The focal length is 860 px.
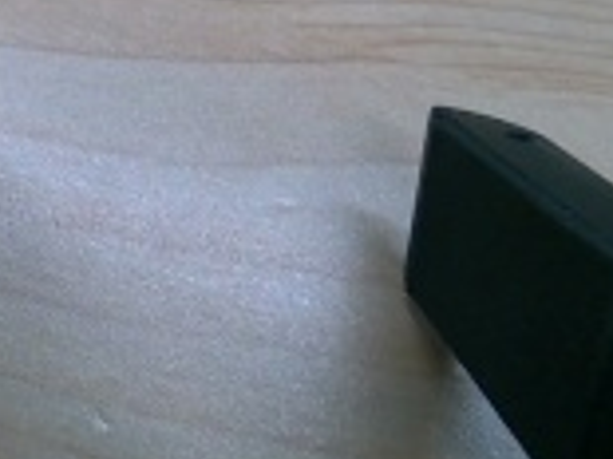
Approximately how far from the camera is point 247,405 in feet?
0.339

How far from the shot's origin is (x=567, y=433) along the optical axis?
79 mm

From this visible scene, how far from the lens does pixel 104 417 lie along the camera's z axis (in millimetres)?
99

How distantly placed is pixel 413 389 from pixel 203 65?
0.165 feet

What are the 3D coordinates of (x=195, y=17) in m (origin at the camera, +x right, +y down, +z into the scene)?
(-0.016, -0.031, 0.123)

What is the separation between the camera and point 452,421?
0.109 m

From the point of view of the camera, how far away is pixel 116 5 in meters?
0.121

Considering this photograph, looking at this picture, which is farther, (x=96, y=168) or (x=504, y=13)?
(x=504, y=13)

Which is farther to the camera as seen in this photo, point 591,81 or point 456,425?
point 591,81

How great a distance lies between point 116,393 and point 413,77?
0.200ft

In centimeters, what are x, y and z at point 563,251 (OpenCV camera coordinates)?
(2.0, 0.1, 7.7)

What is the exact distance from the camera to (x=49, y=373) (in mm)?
99

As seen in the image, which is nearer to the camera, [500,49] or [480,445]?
[480,445]

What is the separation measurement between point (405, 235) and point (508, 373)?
0.034 metres

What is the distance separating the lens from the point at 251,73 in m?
0.121

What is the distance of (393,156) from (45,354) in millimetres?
53

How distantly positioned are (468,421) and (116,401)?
0.041 metres

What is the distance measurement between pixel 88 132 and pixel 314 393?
44 millimetres

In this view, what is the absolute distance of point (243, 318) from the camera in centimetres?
10.7

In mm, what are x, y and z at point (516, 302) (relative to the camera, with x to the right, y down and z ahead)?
(18, 6, 83)

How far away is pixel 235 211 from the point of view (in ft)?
0.369
